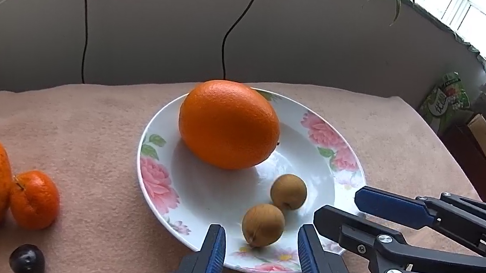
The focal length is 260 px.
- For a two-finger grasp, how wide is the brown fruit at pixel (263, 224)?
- 1.0 inches.
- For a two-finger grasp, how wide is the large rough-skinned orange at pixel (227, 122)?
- 2.9 inches.
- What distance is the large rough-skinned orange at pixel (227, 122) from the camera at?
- 6.9 inches.
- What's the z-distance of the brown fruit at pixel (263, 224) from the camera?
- 5.7 inches.
